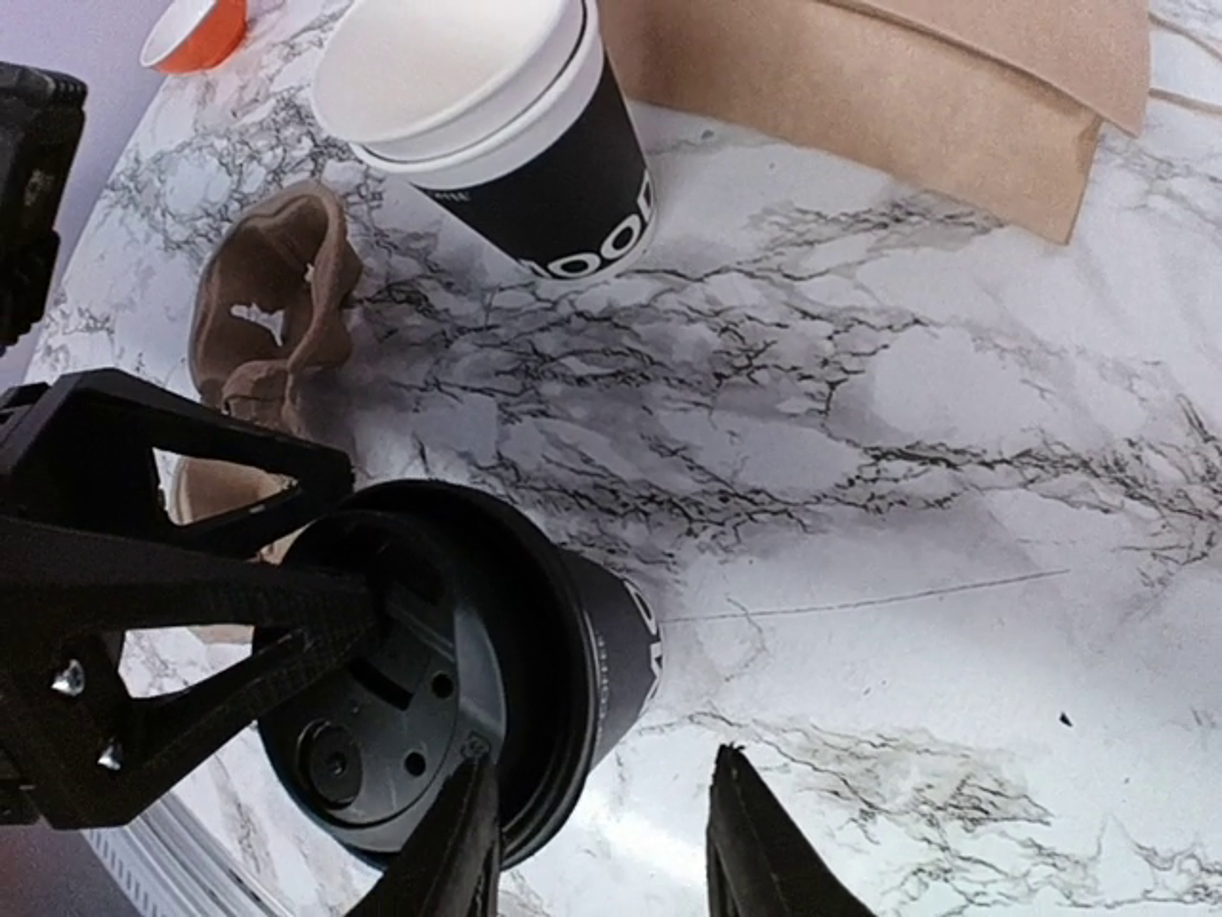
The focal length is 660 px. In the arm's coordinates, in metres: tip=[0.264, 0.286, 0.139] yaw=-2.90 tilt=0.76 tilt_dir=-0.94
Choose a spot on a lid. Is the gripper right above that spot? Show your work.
Lid: pixel (417, 81)
Where the gripper would land: (730, 689)
Gap right in the picture ≈ -0.048 m
Gap up in the picture ≈ 0.159 m
Picture right, in the arm's axes = (cos(yaw), sin(yaw)) = (cos(-2.90), sin(-2.90)) = (-0.971, -0.239)
Picture up, in the arm's axes = (-sin(yaw), cos(yaw)) = (0.239, -0.971)
Move = gap right * picture right + gap up * picture up = -0.048 * (-0.971, -0.239) + 0.159 * (0.239, -0.971) = (0.085, -0.143) m
New position = tip + move = (0.264, 0.286) + (0.085, -0.143) = (0.349, 0.143) m
Length of the move = sqrt(0.085^2 + (-0.143)^2) = 0.166 m
Lined up (within 0.02 m)? 0.166 >= 0.02, so no
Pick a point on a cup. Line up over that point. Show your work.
Cup: pixel (520, 142)
Where the gripper would land: (730, 689)
Gap right in the picture ≈ -0.029 m
Gap up in the picture ≈ 0.148 m
Picture right, in the arm's axes = (cos(yaw), sin(yaw)) = (cos(-2.90), sin(-2.90)) = (-0.971, -0.239)
Picture up, in the arm's axes = (-sin(yaw), cos(yaw)) = (0.239, -0.971)
Move = gap right * picture right + gap up * picture up = -0.029 * (-0.971, -0.239) + 0.148 * (0.239, -0.971) = (0.064, -0.137) m
New position = tip + move = (0.264, 0.286) + (0.064, -0.137) = (0.328, 0.149) m
Length of the move = sqrt(0.064^2 + (-0.137)^2) = 0.151 m
Already lined up (within 0.02 m)? 0.151 >= 0.02, so no
